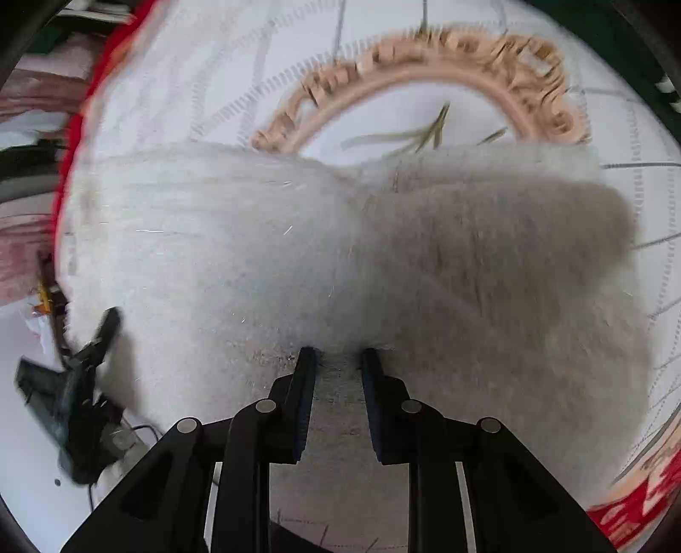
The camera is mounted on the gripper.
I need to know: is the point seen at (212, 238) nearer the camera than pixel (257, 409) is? Nope.
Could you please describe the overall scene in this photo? A black two-fingered gripper is held over a large piece of soft, greyish fabric lying on a white printed surface with red at its edges. Piles of what look like folded cloth sit at the upper left, and another dark mechanical device is visible at the left.
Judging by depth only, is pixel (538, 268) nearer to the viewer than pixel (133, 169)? Yep.
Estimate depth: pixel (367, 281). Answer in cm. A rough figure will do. Approximately 11 centimeters.
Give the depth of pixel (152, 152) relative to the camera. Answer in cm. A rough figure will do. Approximately 13 centimeters.
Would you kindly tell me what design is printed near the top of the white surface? There is an ornate, curved tan design that looks like part of a decorative frame, with green sprigs beneath it.
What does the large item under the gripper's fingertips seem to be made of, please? It seems to be made of a soft, fuzzy fabric.
